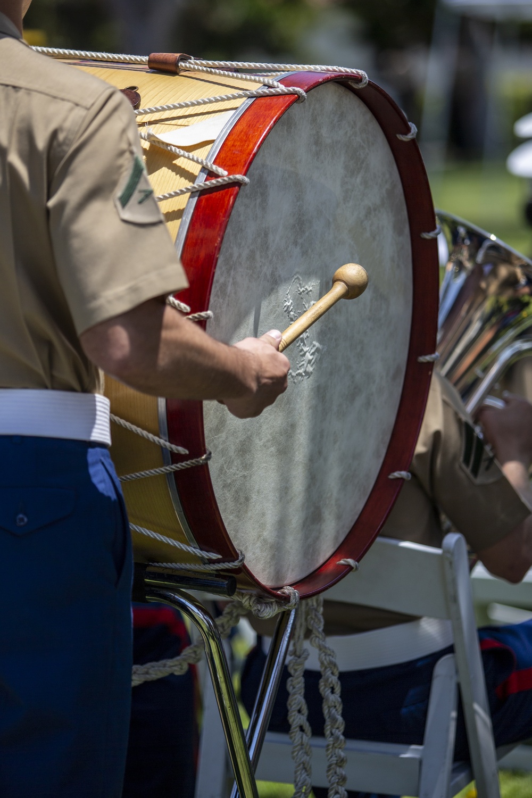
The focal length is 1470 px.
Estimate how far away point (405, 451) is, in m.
2.20
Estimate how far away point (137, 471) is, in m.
1.80
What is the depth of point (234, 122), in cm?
178.9
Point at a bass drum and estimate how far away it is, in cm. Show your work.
Position in the image: (263, 285)
Edges: (271, 592), (295, 73)
Size in the image = √((295 − 271)² + (592 − 73)²) = 520 px
Actual size ≈ 69.2 cm
Distance from the camera = focal length × actual size ÷ size in the image = 1470 × 69.2 ÷ 520 = 195.6 cm
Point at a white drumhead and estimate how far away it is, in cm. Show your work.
Position in the image: (335, 358)
Edges: (287, 582), (335, 87)
Size in the image = √((335 − 287)² + (582 − 87)²) = 497 px
Actual size ≈ 67.6 cm
Distance from the camera = focal length × actual size ÷ size in the image = 1470 × 67.6 ÷ 497 = 199.9 cm
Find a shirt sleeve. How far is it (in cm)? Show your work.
Position in the image: (108, 218)
Edges: (103, 91), (117, 314)
Size in the image = √((117 − 103)² + (314 − 91)²) = 223 px
Actual size ≈ 23.9 cm
Distance from the camera = focal length × actual size ÷ size in the image = 1470 × 23.9 ÷ 223 = 157.5 cm
